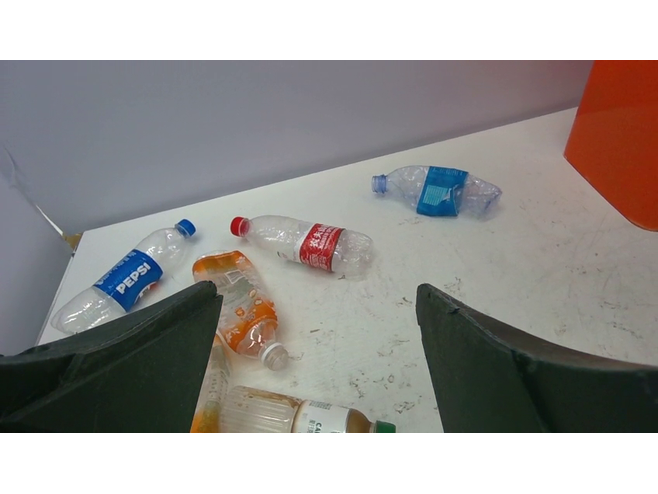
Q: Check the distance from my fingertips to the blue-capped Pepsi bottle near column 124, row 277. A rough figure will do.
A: Approx. 430 millimetres
